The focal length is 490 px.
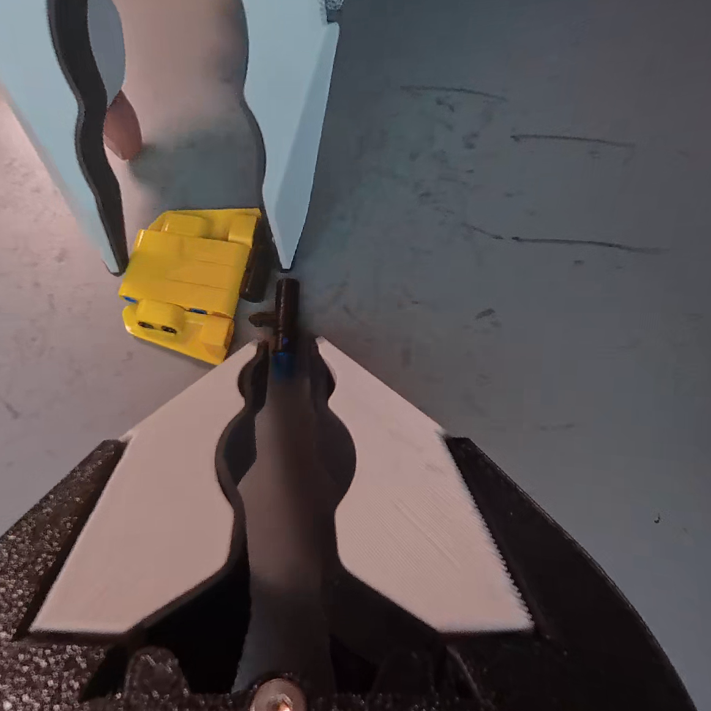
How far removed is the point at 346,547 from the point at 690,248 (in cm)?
15.0

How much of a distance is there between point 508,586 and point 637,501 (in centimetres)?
9.2

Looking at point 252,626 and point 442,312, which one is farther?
point 442,312

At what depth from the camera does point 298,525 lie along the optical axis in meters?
0.139

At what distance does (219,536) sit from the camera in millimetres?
72

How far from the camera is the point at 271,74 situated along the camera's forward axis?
124 mm

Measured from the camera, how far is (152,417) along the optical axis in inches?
3.84

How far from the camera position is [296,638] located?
0.129 meters

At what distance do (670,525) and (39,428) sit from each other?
7.38 inches

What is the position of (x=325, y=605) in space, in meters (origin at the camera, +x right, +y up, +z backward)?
(-0.009, -0.071, -0.132)

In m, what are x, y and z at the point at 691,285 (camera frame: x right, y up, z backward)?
(0.097, 0.019, -0.164)

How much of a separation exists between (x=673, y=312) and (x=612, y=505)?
0.198 feet

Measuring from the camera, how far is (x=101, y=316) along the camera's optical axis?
0.158m

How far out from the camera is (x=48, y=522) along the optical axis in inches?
2.77

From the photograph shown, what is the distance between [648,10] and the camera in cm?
19.4

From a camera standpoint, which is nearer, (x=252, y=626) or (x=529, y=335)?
(x=252, y=626)

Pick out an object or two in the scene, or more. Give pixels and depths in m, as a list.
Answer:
- side stub (262, 319): 0.155 m
- grey table (532, 318): 0.160 m
- yellow brick assembly (188, 280): 0.153 m
